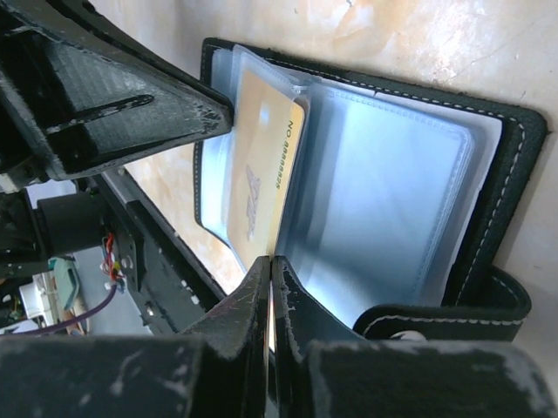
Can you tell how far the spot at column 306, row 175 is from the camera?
It's about 5.5 inches away.
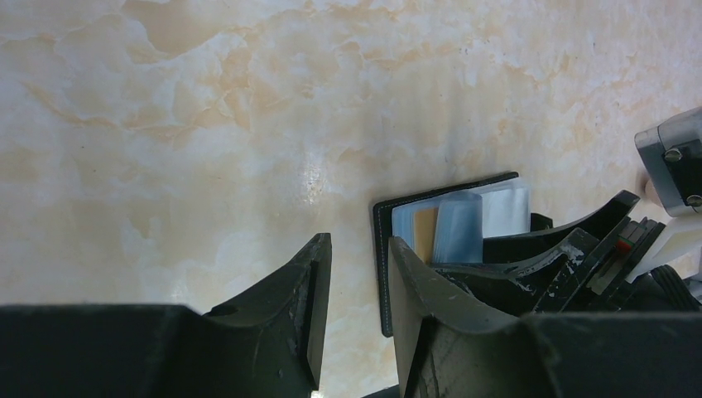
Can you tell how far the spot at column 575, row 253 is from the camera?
It's about 6.5 inches away.
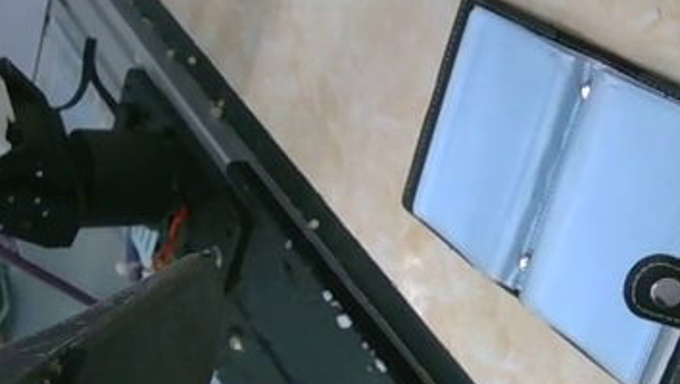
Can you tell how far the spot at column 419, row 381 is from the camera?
It's about 15.4 inches away.
